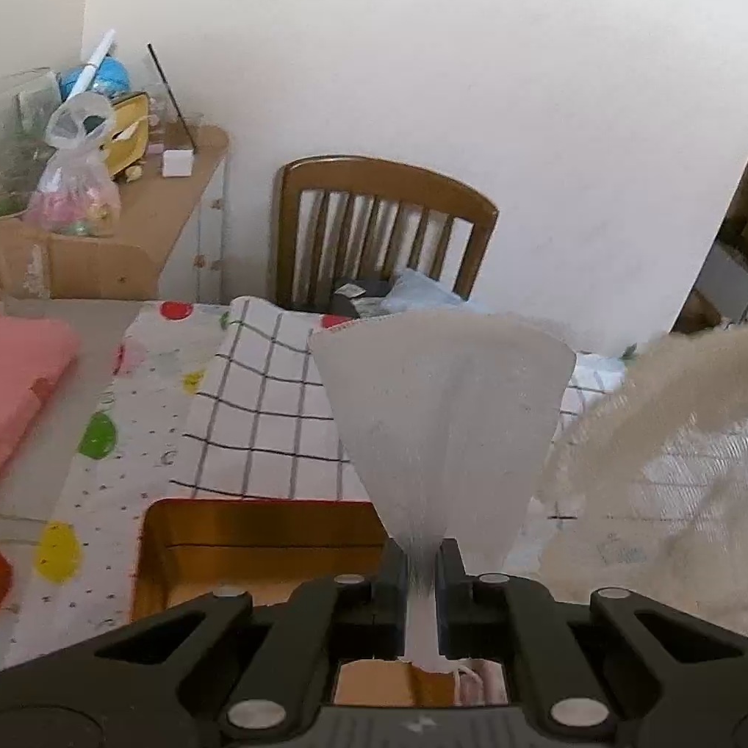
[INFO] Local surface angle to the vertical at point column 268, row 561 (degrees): 29°
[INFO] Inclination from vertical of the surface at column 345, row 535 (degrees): 3°
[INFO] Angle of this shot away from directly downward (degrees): 52°
